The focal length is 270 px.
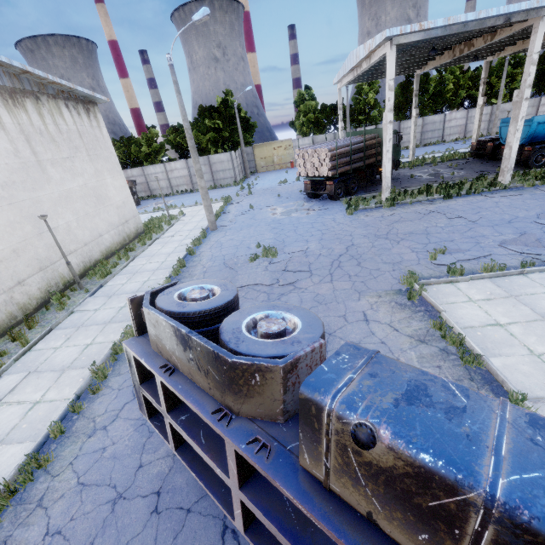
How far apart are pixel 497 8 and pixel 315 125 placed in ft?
99.8

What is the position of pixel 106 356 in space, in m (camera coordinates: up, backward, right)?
(-2.27, -7.37, -4.50)

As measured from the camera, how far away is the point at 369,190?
2014cm

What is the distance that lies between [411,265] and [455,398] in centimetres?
851

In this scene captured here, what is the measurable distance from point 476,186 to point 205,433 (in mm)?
18502

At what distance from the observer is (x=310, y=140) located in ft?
129

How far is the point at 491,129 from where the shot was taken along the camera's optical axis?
3809 cm

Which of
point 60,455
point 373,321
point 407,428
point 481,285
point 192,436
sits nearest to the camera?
point 407,428

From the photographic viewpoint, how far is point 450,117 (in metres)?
37.6

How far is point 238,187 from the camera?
103 feet

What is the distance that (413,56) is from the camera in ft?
64.6

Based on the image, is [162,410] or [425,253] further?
[425,253]

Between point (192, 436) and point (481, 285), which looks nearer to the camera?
point (192, 436)

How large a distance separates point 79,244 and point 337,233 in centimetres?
1258

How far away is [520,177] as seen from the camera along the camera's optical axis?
53.4 feet

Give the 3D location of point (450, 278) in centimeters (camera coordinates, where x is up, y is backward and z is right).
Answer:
(-19, -811, 528)

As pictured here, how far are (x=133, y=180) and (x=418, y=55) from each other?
2778 cm

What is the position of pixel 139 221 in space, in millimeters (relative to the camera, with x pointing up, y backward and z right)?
(3489, -18766, -9178)

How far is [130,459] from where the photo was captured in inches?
192

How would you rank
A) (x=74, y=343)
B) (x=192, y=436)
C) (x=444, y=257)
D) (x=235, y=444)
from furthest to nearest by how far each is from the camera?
(x=444, y=257) > (x=74, y=343) > (x=192, y=436) > (x=235, y=444)

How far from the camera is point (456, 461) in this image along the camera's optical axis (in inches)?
56.6

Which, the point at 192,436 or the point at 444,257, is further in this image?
the point at 444,257

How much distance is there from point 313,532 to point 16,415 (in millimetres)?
7307
